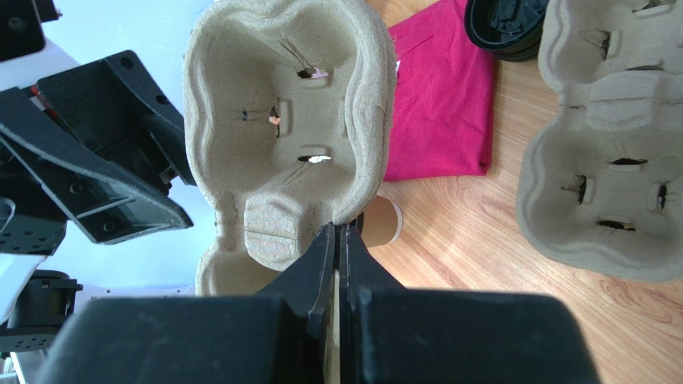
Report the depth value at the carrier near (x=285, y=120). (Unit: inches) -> 7.1in.
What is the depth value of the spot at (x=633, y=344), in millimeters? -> 264mm.
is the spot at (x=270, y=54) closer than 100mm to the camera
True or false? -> False.
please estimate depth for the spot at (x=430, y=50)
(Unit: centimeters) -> 42.2cm.
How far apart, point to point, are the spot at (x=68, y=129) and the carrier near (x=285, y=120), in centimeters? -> 13.9cm.
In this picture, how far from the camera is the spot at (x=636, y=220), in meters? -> 0.227m.
